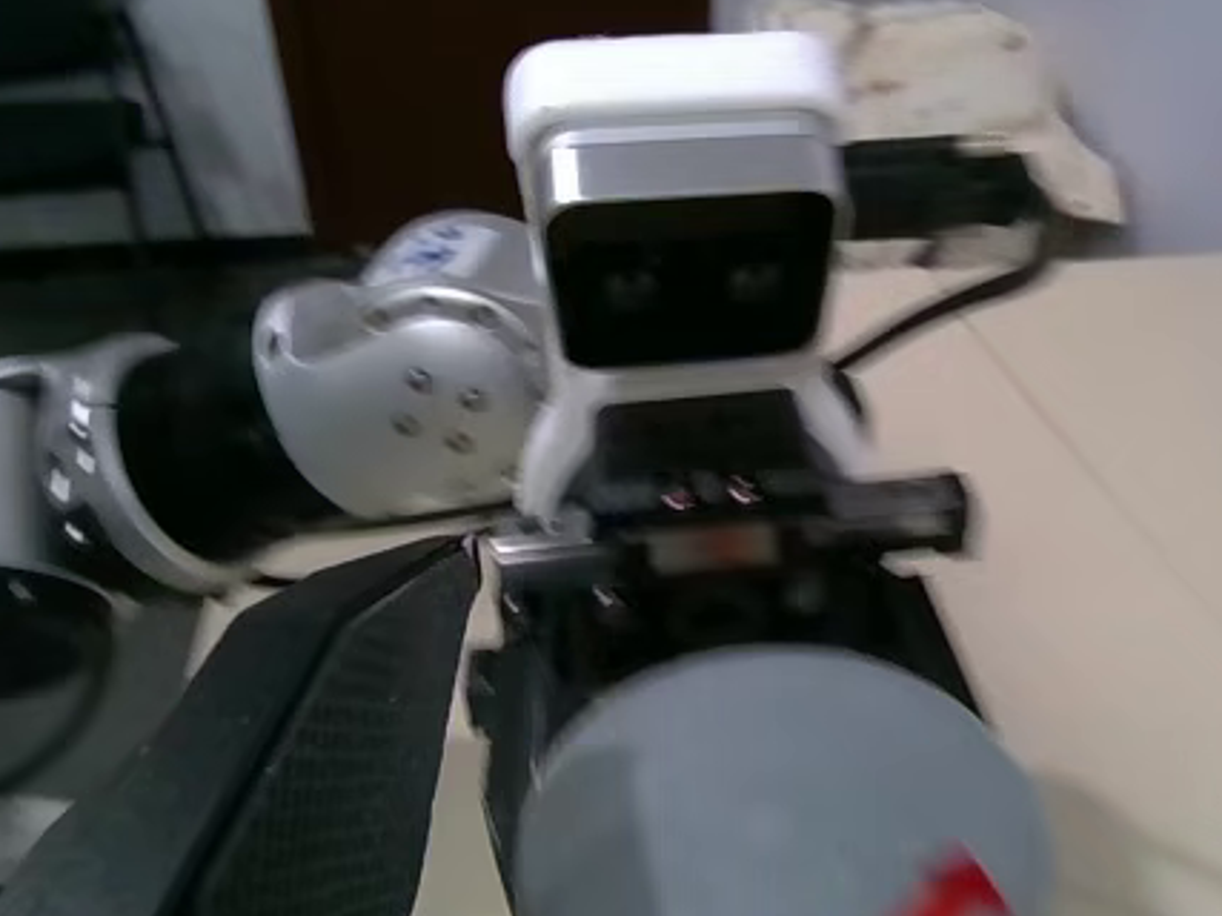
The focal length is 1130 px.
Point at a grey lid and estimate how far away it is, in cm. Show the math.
Location: (756, 805)
Edge pixels: (519, 868), (1048, 868)
Size in pixels = 1048 − 519 = 529 px
Real size ≈ 4.6 cm
Distance = focal length × real size ÷ size in pixels = 1130 × 4.6 ÷ 529 = 9.8 cm
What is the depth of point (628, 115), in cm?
14.6
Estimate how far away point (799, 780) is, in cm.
9.6
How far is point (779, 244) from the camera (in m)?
0.16
